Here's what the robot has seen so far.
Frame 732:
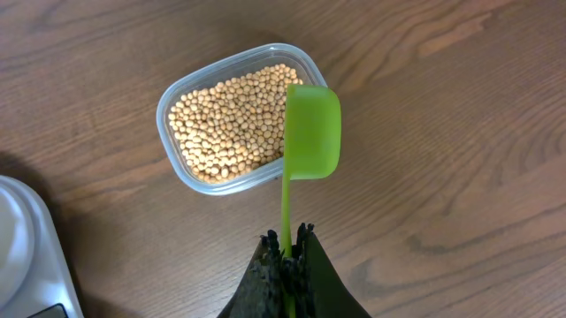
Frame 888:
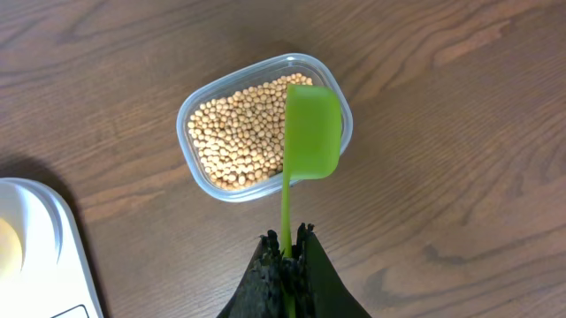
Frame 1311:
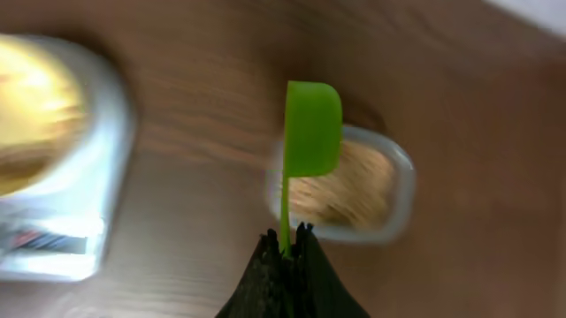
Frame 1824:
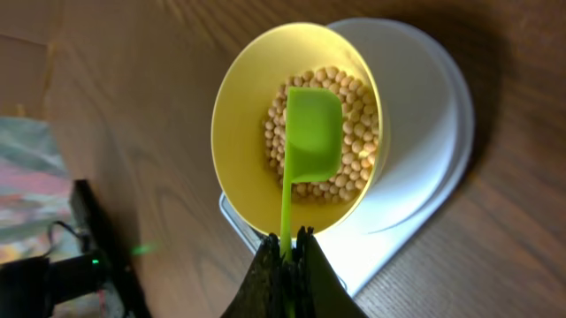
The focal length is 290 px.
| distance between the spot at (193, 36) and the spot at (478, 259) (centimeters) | 35.6 |
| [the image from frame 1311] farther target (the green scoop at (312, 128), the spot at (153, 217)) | spot at (153, 217) |
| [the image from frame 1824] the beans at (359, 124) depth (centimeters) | 17.1 |
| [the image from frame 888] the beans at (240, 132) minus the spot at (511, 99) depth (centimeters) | -6.3 |
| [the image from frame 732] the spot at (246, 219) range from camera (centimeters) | 31.7 |
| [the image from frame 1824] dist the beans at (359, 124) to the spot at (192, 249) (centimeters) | 27.5 |
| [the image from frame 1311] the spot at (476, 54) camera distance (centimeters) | 47.1 |
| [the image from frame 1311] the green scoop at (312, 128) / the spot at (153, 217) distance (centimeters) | 26.2 |
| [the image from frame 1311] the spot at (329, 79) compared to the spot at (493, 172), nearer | spot at (329, 79) |
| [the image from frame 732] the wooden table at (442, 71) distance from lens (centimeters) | 35.8 |
